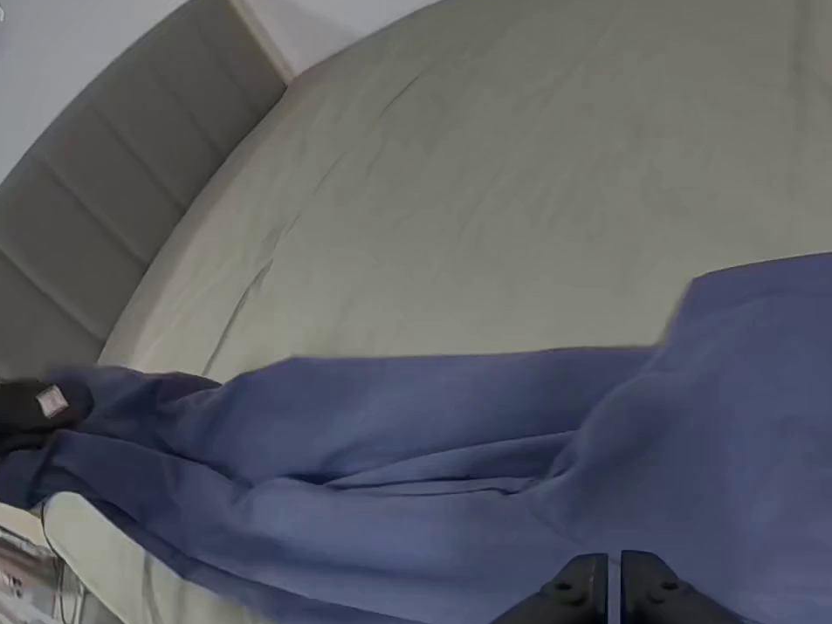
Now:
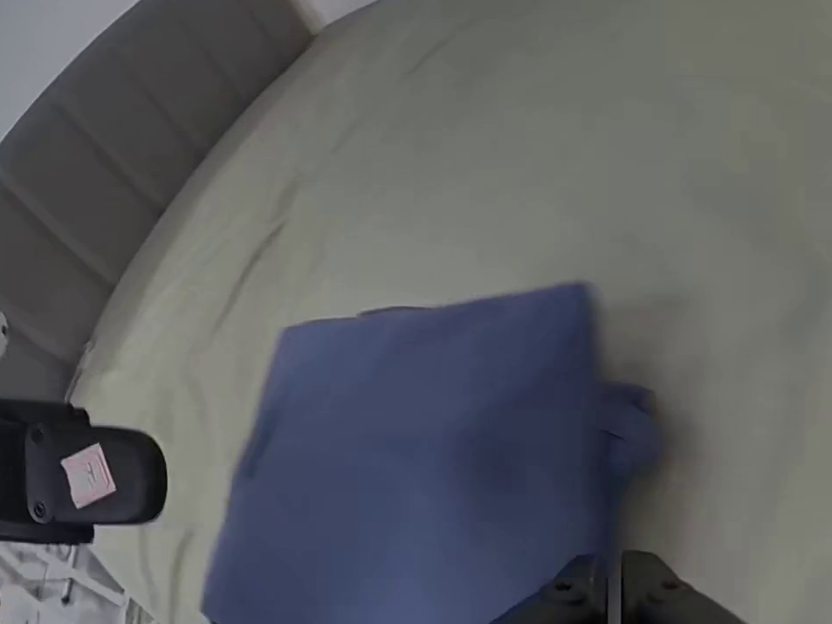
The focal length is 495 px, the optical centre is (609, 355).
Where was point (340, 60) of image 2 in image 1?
[315, 106]
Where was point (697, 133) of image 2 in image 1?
[653, 143]
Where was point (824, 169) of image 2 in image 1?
[774, 164]
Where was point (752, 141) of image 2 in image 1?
[704, 146]
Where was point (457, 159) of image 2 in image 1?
[431, 189]
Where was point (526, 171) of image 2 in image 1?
[496, 194]
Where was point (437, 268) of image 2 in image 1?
[417, 290]
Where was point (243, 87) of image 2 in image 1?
[221, 139]
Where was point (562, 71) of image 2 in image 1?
[525, 99]
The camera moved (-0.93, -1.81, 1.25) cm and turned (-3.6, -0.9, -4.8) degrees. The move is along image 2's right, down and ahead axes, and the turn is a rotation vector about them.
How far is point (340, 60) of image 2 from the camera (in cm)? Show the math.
Same point in image 1: (315, 106)
Lens distortion: too large to triangulate
Estimated depth ≈ 65.1 cm
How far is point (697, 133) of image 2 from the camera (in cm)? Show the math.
Same point in image 1: (653, 143)
Lens distortion: too large to triangulate
Estimated depth ≈ 30.8 cm
